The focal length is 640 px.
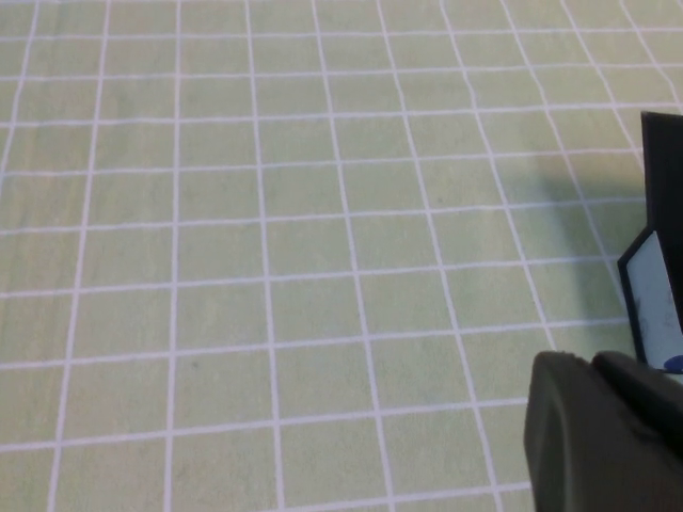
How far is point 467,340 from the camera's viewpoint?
13.42 inches

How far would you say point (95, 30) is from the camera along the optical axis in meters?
0.443

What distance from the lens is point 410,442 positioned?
30.9 centimetres

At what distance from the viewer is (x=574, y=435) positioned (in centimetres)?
8.3

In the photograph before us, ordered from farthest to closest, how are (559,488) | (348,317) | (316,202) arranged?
(316,202) > (348,317) > (559,488)

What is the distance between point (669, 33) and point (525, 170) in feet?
0.651

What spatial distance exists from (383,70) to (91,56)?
0.641 feet

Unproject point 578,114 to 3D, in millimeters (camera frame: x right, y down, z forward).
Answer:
(163, -102, 440)

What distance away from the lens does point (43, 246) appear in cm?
35.0

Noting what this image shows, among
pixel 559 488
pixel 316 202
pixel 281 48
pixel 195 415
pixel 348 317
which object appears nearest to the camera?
pixel 559 488

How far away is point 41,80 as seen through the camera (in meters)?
0.414

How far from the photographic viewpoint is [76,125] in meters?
0.397

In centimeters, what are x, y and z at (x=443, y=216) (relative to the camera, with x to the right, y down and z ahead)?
(6.3, -2.9, 38.5)

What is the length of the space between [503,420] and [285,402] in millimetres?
107

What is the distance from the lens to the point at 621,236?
387mm

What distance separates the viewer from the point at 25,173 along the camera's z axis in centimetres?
37.5

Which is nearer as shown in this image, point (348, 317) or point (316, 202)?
point (348, 317)

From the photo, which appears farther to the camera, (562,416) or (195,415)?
(195,415)

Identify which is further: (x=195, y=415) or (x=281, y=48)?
(x=281, y=48)

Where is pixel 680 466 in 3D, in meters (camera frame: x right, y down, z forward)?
(0.041, 0.024, 0.078)

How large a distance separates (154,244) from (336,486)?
0.163m

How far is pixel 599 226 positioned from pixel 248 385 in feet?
0.752

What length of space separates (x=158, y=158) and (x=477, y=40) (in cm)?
24.8
